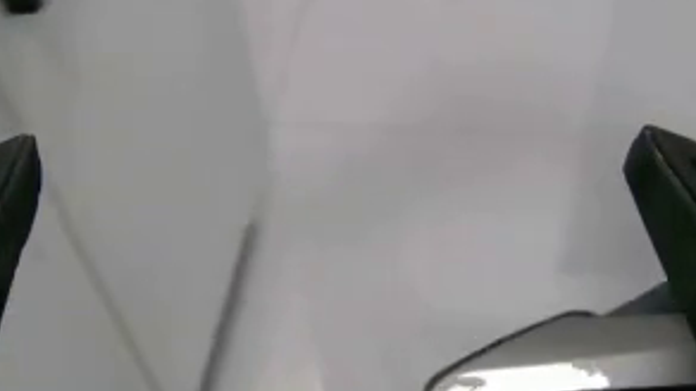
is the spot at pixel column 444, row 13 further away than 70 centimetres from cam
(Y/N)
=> Y
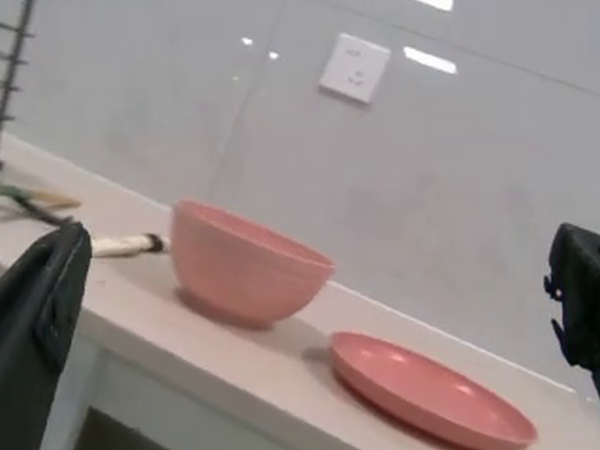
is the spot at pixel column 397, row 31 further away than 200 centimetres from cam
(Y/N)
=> N
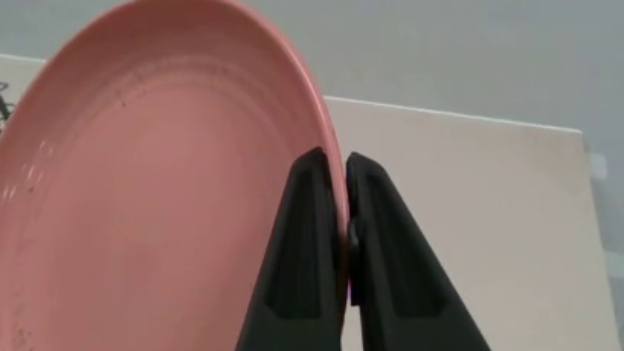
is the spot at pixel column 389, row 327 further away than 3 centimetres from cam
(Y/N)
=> Y
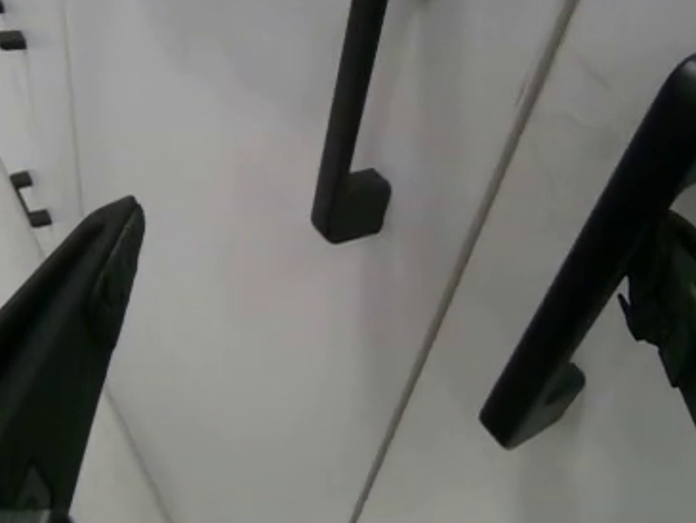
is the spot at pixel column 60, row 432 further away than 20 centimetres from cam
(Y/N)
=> N
